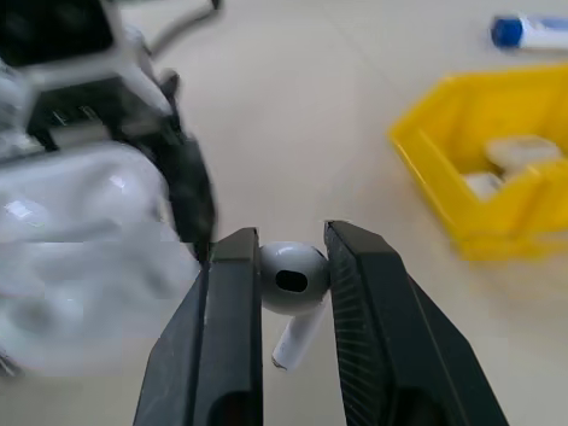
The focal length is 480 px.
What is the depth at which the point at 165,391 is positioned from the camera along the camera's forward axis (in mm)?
60

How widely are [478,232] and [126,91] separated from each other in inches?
9.46

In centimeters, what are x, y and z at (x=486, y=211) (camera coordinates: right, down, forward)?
(12.5, -0.1, 29.8)

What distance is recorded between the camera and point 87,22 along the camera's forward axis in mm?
154

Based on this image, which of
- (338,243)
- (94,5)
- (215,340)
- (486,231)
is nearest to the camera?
(215,340)

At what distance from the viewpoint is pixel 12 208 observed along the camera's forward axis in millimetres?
104

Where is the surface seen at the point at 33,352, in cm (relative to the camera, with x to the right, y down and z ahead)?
(-5.9, 3.3, 11.0)

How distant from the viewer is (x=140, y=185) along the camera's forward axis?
11.2 centimetres

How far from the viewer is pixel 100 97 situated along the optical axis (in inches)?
6.71

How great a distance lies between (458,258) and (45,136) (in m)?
0.26

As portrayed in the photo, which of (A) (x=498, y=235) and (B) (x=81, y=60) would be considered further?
(A) (x=498, y=235)

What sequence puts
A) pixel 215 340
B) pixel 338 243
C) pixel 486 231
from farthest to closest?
pixel 486 231, pixel 338 243, pixel 215 340

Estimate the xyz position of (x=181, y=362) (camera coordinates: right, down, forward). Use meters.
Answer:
(-0.013, 0.020, 0.062)

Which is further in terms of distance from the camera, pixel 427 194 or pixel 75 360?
pixel 427 194

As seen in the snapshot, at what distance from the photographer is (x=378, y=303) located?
68 mm

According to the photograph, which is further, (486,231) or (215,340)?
(486,231)

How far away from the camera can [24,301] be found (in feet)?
0.35

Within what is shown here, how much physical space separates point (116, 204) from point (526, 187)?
0.25 metres

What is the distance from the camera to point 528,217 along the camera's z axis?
31.1 cm

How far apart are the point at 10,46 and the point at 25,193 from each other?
0.07 meters

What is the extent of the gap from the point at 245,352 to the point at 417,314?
0.03 m

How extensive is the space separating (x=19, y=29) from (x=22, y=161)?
0.198 feet

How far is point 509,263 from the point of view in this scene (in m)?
0.32
